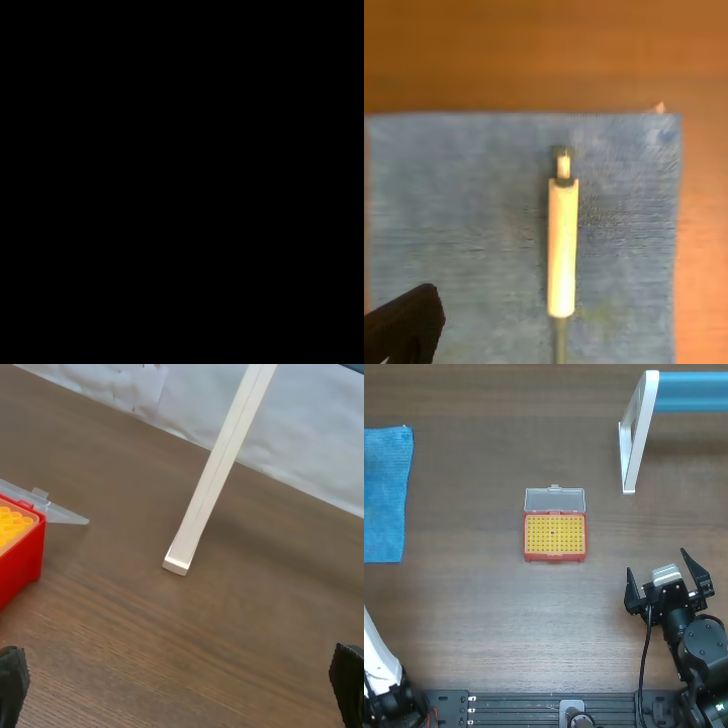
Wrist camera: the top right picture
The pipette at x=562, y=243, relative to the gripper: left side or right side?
Left.
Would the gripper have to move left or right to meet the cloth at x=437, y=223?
Left.
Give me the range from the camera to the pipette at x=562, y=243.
11.6 inches.
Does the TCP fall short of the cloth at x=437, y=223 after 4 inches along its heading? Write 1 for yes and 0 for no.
1
